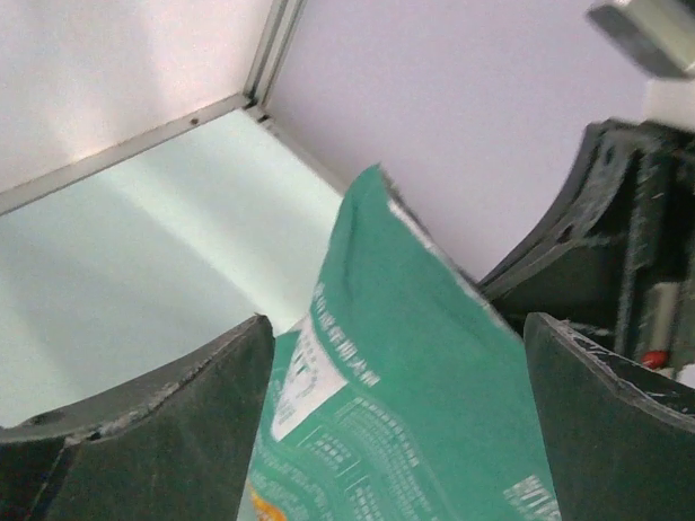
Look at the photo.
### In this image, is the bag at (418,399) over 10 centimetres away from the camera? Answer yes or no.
Yes

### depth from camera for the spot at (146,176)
It's 60.2 centimetres away.

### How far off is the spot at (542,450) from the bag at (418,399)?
I get 5.8 centimetres.

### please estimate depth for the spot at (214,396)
10.4 centimetres or so.

